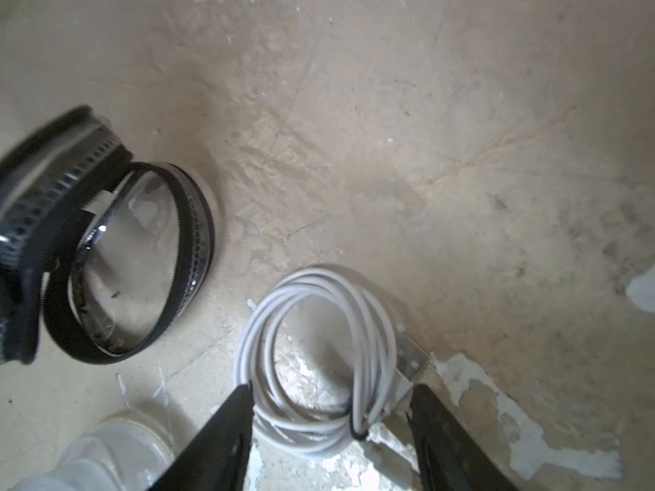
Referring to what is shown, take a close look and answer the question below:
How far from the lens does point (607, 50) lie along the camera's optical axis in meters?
0.100

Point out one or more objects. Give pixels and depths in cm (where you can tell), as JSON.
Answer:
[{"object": "black-rimmed pouch", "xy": [139, 263], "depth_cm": 15.1}, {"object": "worktop", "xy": [449, 149], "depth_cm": 11.2}, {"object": "coiled white cable", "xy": [322, 278]}]

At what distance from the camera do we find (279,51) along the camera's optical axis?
0.136m

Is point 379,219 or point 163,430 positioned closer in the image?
point 379,219

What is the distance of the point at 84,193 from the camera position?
9.0cm

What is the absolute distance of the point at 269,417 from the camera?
0.124m

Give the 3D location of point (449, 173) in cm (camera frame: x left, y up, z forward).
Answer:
(-5.0, 2.8, 11.2)

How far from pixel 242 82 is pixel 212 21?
40 mm

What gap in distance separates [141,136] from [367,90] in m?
0.128

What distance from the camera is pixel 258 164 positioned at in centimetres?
13.5

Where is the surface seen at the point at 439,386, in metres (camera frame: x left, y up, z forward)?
(-0.044, -0.052, 0.108)

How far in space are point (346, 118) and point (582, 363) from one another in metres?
0.127

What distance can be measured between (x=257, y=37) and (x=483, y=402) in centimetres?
18.4

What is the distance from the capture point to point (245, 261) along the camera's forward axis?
5.27 inches

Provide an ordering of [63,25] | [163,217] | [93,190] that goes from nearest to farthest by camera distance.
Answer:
1. [93,190]
2. [163,217]
3. [63,25]

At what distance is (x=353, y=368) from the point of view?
0.117 meters

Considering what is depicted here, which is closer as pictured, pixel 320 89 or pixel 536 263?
pixel 536 263

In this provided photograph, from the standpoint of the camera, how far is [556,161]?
0.102m
